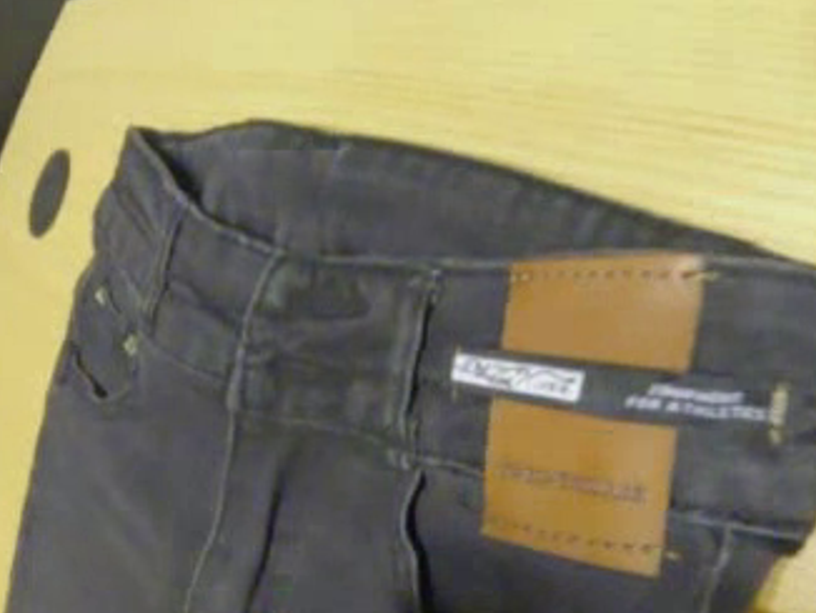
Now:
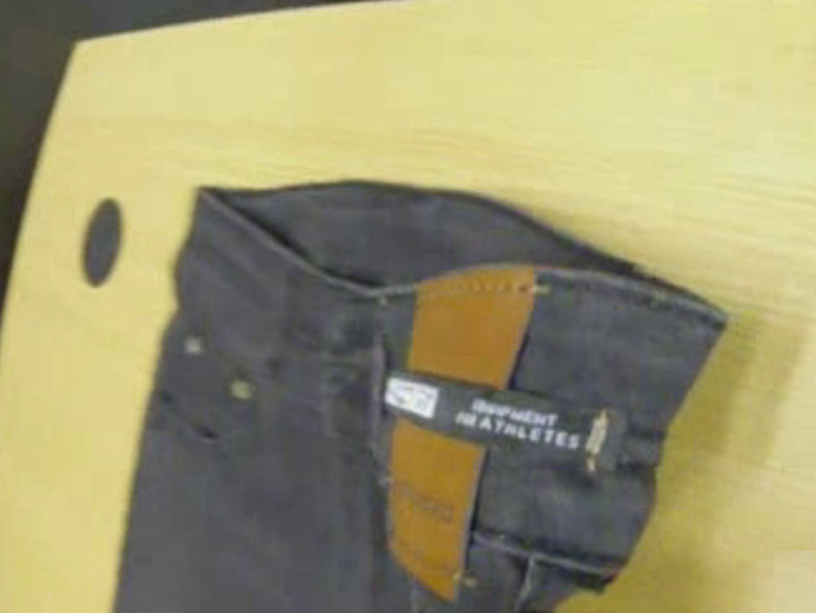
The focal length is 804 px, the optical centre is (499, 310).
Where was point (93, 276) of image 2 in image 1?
[37, 224]
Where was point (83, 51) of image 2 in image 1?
[73, 5]
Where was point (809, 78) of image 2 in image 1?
out of view
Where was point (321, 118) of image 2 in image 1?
[253, 56]
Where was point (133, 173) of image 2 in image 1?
[87, 122]
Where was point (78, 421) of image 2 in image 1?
[6, 374]
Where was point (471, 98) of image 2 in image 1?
[393, 26]
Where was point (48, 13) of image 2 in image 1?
out of view
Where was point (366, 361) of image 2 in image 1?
[242, 303]
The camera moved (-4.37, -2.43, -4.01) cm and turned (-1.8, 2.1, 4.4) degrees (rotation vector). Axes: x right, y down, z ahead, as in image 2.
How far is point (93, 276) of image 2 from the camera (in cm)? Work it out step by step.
Match in image 1: (37, 224)
Lens distortion: too large to triangulate
Depth by eye ≈ 44.4 cm
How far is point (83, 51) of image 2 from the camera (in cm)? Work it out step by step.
Match in image 1: (73, 5)
Lens distortion: too large to triangulate
Depth by eye ≈ 51.7 cm
